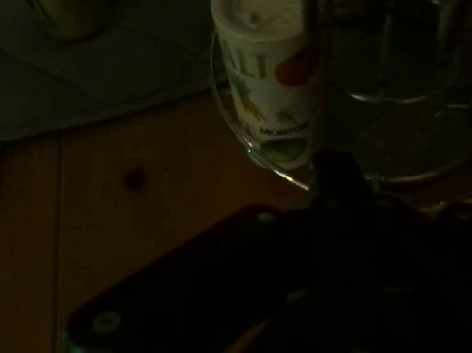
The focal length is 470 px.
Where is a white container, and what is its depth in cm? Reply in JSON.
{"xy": [273, 65], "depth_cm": 16.1}
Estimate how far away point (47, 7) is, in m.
0.283
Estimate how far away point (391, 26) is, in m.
0.267
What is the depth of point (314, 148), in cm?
21.6
